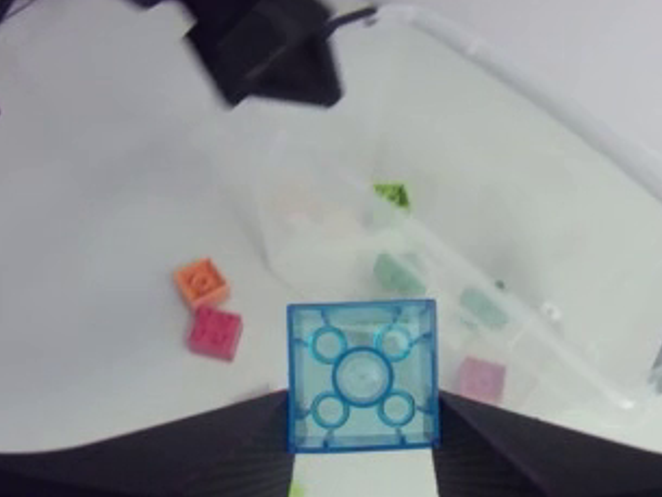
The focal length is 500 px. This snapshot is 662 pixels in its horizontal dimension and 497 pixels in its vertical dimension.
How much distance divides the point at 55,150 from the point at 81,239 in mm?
139

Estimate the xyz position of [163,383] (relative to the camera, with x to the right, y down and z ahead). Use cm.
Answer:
(-12.2, 9.5, 33.2)

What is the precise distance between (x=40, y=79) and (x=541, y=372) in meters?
0.66

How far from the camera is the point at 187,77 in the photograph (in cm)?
55.4

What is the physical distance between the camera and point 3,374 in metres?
0.32

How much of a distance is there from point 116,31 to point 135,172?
1.049ft

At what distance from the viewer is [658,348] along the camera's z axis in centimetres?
20.3

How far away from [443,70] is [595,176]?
13.6 centimetres

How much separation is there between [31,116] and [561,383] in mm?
596

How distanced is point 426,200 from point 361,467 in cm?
23.0

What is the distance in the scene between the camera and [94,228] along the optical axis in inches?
16.11

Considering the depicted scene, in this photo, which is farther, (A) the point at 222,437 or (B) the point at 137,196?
(B) the point at 137,196

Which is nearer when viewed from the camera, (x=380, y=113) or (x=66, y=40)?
(x=380, y=113)

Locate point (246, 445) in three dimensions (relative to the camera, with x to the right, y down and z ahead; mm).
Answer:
(-12, 28, 66)

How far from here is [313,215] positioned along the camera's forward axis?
10.96 inches

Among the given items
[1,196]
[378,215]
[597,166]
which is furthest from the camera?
[1,196]

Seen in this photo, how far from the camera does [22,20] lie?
0.65 metres

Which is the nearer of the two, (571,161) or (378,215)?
(378,215)

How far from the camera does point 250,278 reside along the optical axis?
0.39m

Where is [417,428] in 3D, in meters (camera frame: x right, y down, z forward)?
(0.017, 0.037, 0.095)

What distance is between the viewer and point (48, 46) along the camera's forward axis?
23.56 inches

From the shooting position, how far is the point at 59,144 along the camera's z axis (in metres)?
0.47

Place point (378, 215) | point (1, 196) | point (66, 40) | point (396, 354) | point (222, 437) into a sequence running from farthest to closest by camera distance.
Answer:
point (66, 40)
point (1, 196)
point (378, 215)
point (396, 354)
point (222, 437)
